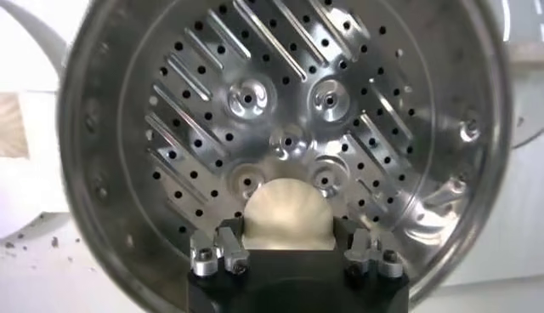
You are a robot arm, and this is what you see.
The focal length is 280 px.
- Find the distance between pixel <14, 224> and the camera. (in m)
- 0.355 m
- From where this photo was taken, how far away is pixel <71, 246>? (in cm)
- 37.8 cm
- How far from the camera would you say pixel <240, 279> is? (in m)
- 0.141 m
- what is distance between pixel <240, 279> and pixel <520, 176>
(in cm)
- 52.0 cm
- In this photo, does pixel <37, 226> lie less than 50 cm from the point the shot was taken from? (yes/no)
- Yes
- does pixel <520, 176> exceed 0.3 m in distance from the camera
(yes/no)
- Yes
